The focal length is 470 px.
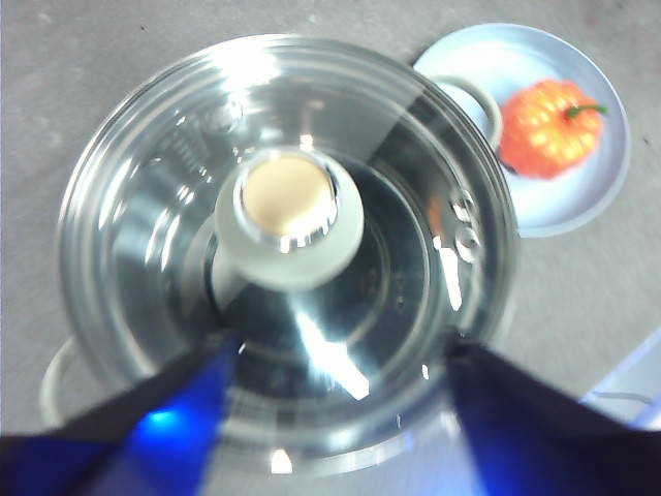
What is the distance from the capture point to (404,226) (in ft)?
0.99

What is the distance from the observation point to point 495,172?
26.8cm

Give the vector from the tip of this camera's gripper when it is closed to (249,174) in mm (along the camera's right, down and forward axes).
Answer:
(-38, -59, 68)

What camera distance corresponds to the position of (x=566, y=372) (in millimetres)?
383

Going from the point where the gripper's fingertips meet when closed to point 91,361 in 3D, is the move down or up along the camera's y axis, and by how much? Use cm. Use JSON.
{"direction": "down", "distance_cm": 2.8}

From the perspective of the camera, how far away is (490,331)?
0.824 ft

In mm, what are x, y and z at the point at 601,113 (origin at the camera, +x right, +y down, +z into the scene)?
(214, -110, 383)

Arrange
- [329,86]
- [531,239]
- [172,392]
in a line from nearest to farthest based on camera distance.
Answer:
[172,392], [329,86], [531,239]

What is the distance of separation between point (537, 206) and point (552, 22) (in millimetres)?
200

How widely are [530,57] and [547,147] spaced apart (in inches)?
5.10

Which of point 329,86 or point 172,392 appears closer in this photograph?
point 172,392

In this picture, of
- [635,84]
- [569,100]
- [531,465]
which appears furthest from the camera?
[635,84]

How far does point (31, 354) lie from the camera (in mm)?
361

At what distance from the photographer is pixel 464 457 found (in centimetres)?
6.0

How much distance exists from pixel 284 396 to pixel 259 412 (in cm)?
1.2

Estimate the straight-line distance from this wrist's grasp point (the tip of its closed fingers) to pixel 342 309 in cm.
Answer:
17.3

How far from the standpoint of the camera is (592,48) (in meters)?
0.47

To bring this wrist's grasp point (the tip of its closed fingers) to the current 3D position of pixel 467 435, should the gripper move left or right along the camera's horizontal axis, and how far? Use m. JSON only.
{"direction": "right", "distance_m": 0.016}

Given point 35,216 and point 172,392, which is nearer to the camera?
point 172,392

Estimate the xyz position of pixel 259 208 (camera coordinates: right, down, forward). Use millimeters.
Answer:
(-33, -17, 197)

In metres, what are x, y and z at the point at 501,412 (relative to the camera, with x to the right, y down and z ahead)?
(0.027, 0.027, 0.077)

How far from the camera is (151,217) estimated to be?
0.29 meters

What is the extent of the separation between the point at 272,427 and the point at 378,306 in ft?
0.71

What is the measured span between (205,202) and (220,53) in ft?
0.32

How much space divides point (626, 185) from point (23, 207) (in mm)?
525

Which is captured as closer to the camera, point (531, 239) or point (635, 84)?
point (531, 239)

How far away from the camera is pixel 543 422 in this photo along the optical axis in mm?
66
